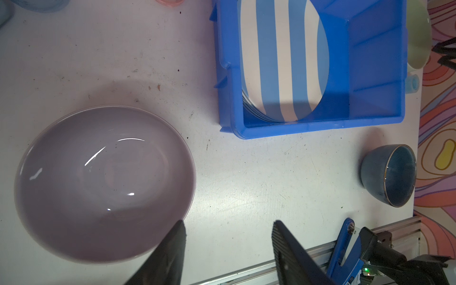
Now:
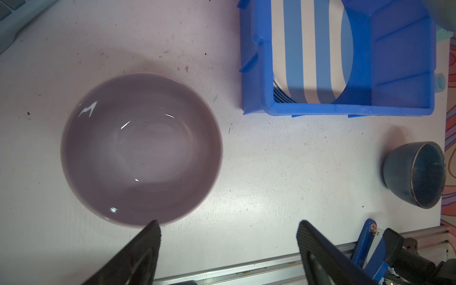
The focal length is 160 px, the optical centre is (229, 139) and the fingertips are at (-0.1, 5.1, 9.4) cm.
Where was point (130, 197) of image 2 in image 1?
[101, 228]
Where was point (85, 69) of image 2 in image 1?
[45, 96]
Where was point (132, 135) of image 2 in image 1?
[102, 162]
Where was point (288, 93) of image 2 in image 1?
[263, 110]
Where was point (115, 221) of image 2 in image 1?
[82, 260]
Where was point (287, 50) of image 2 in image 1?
[261, 65]
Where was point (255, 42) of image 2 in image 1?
[224, 66]
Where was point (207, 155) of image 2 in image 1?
[181, 179]
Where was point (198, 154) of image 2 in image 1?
[173, 175]
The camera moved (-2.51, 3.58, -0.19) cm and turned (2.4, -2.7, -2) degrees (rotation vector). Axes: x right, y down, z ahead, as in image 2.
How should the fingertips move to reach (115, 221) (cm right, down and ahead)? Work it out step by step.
Same point in image 1: (82, 260)
Lens distortion: small
With the camera's turn undone = (82, 260) rotated by (-2.4, 2.7, 2) degrees = (87, 260)
Shift in y = 260 - 221 = 39 px
Pixels from centre = 260 - 139 = 121 px
Depth = (focal length * move down - pixels from centre * move ahead) / shift = (160 * 3.58 - 121 * (-0.19)) / 39 = (572.8 - (-22.99)) / 39 = 595.79 / 39 = 15.3 cm
Right of the camera: about -11.0 cm
Down from the camera: about 7.3 cm
Offset = (right, down, depth) - fingertips = (-11.0, 7.3, 15.3) - (-0.1, 5.1, 9.4) = (-10.9, 2.2, 5.9) cm
Between the fingers? no
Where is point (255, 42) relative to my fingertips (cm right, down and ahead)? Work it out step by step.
Same point in image 1: (224, 66)
Lens distortion: small
With the camera's turn undone = (224, 66) rotated by (-2.4, 2.7, 2) degrees = (234, 74)
Shift in y = 74 - 42 = 32 px
Pixels from centre = 74 - 139 = -65 px
Depth = (focal length * move down - pixels from centre * move ahead) / shift = (160 * 3.58 - (-65) * (-0.19)) / 32 = (572.8 - 12.35) / 32 = 560.45 / 32 = 17.5 cm
Right of the camera: about 2.9 cm
Down from the camera: about -10.0 cm
Offset = (right, down, depth) - fingertips = (2.9, -10.0, 17.5) - (-0.1, 5.1, 9.4) = (3.0, -15.1, 8.1) cm
Between the fingers? no
